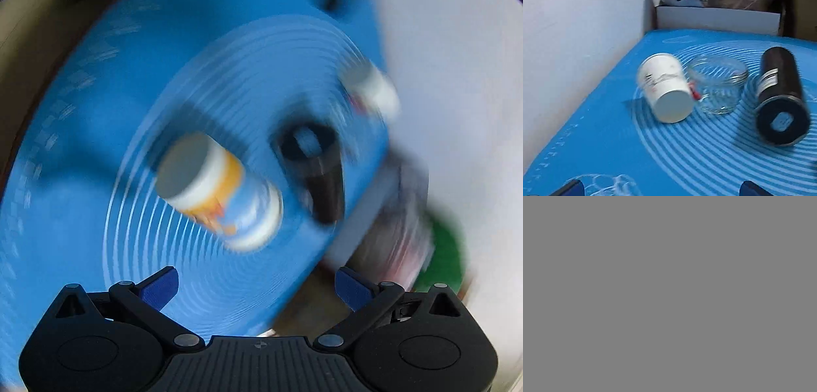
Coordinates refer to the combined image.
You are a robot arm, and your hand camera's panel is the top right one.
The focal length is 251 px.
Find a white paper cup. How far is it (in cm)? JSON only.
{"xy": [666, 87], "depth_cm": 30.5}
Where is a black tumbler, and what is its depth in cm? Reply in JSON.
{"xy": [780, 97], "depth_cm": 25.0}
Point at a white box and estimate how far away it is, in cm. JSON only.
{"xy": [716, 15], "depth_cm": 67.2}
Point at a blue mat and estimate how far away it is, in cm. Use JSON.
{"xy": [629, 146], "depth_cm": 29.6}
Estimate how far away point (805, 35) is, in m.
0.687
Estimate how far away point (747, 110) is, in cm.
34.4
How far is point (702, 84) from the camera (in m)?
0.328
